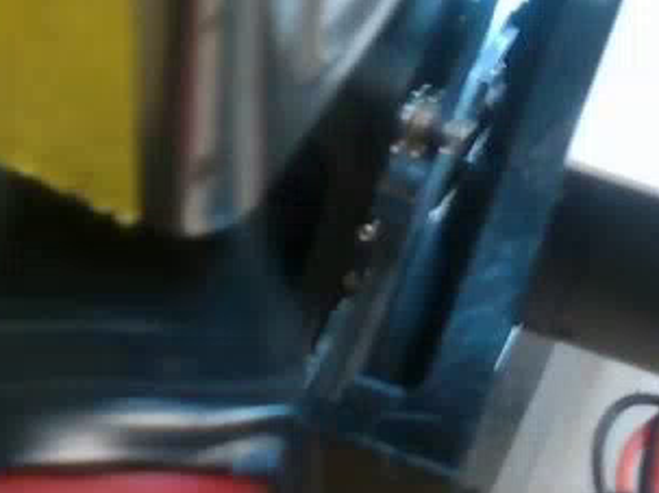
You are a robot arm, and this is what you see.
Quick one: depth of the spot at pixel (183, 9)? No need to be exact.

Approximately 3 inches.

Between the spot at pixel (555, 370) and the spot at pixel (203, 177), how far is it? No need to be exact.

My estimate is 10 inches.

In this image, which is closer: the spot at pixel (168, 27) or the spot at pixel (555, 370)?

Going with the spot at pixel (168, 27).

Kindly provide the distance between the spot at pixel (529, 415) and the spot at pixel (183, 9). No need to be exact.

Approximately 10 inches.

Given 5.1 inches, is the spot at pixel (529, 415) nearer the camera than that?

No

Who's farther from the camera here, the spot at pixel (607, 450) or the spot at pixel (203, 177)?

The farther one is the spot at pixel (607, 450).

